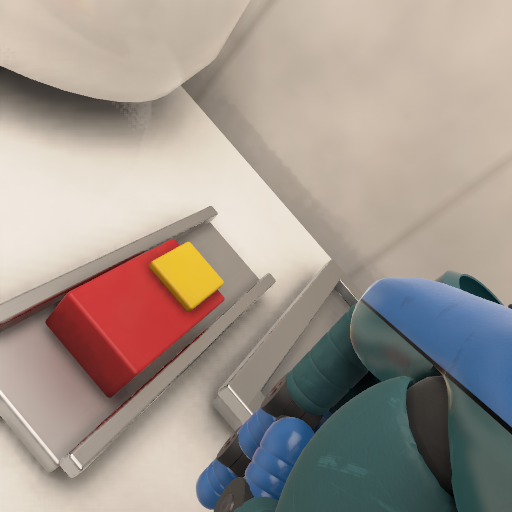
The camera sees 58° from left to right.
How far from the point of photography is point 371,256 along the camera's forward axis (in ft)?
1.841

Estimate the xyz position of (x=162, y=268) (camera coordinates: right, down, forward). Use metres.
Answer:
(-0.053, 0.007, 0.261)

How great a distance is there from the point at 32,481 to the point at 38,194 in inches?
6.93

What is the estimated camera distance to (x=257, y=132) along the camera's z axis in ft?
1.871

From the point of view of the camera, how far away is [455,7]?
443 millimetres

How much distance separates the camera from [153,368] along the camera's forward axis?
0.265 m

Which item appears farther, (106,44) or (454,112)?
(454,112)

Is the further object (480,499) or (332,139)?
(332,139)

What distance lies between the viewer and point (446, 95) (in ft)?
1.545

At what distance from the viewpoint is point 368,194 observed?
21.17 inches

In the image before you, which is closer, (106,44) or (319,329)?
(106,44)

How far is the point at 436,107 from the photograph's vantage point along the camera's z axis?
478mm

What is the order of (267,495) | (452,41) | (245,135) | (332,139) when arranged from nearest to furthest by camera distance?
(267,495) < (452,41) < (332,139) < (245,135)

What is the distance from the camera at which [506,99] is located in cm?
45.0

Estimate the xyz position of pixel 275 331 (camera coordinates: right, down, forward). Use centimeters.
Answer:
(1.4, 5.5, 33.5)

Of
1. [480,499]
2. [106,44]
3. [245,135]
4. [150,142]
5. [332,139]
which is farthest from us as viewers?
[245,135]

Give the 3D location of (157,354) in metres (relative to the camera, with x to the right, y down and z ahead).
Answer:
(-0.050, 0.050, 0.232)

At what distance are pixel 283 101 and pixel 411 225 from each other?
0.685 feet

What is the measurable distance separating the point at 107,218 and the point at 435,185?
0.354 m

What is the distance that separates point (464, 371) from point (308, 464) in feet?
0.110

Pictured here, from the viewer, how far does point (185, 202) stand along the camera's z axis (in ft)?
1.325

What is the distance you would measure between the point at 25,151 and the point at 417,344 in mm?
306

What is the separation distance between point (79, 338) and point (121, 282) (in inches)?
1.40
